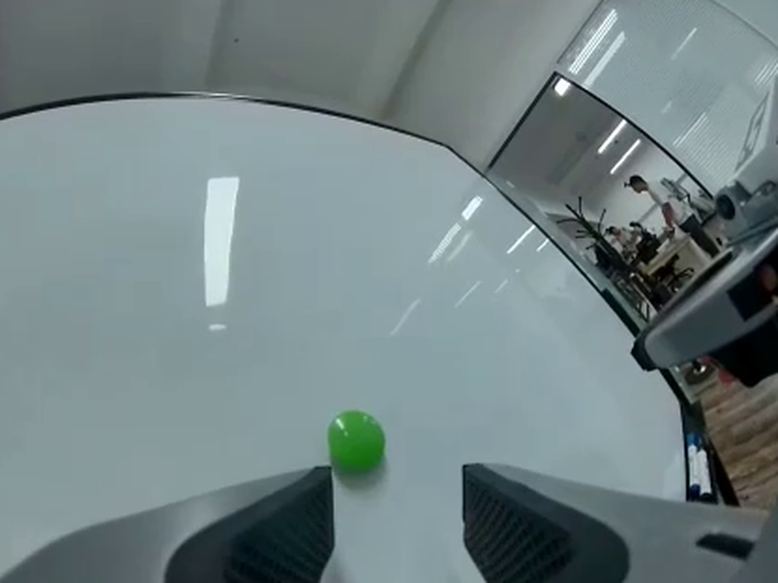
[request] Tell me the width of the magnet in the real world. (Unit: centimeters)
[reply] 2.8 cm
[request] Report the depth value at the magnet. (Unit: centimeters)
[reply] 13.2 cm
